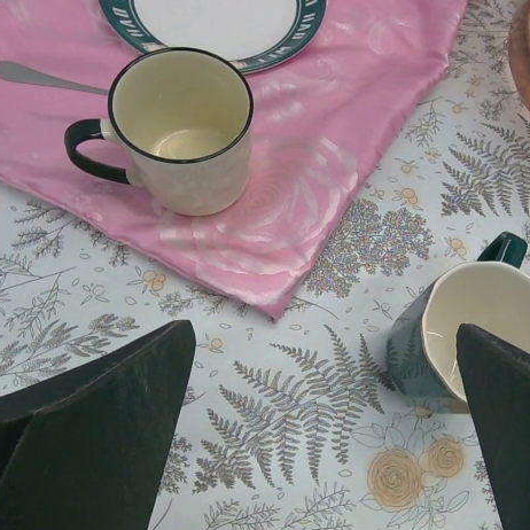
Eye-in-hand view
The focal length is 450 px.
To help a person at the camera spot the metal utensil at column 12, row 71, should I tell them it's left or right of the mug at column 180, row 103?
left
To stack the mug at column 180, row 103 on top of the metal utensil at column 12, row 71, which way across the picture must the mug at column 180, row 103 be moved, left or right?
left
